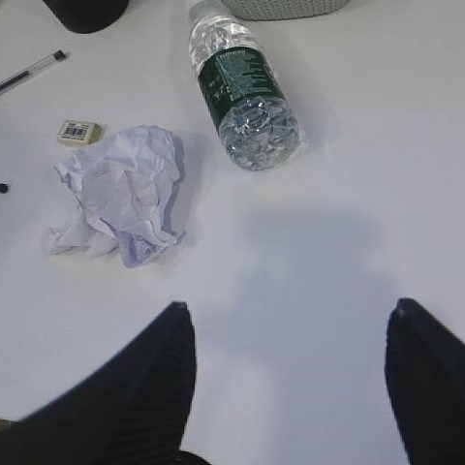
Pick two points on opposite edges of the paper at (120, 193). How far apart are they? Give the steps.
Actual span: about 9.7 cm
Edge pixels: (112, 250), (130, 129)
Span in pixels = sqrt((130 - 112)^2 + (250 - 129)^2) = 122 px
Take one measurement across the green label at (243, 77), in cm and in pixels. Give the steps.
Actual span: about 5.4 cm
Edge pixels: (204, 96), (267, 66)
Span in pixels = sqrt((267 - 204)^2 + (96 - 66)^2) = 70 px
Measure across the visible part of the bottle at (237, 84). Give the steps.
Actual span: about 5.5 cm
Edge pixels: (206, 100), (269, 68)
Span in pixels = sqrt((269 - 206)^2 + (100 - 68)^2) = 71 px
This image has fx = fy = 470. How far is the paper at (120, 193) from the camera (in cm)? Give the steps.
Distance = focal length * actual span / span in pixels = 470 * 9.7 / 122 = 37.4 cm
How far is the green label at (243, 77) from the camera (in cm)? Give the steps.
Distance = focal length * actual span / span in pixels = 470 * 5.4 / 70 = 36.3 cm
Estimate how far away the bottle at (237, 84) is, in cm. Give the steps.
Distance = focal length * actual span / span in pixels = 470 * 5.5 / 71 = 36.4 cm
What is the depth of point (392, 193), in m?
0.36
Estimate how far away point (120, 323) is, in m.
0.36
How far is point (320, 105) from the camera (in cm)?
40.3
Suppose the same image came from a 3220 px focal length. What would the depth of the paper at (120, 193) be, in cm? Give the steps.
Distance = focal length * actual span / span in pixels = 3220 * 9.7 / 122 = 256.0 cm
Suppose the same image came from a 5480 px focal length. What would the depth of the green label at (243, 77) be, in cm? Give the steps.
Distance = focal length * actual span / span in pixels = 5480 * 5.4 / 70 = 422.7 cm
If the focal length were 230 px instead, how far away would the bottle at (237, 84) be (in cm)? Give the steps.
Distance = focal length * actual span / span in pixels = 230 * 5.5 / 71 = 17.8 cm
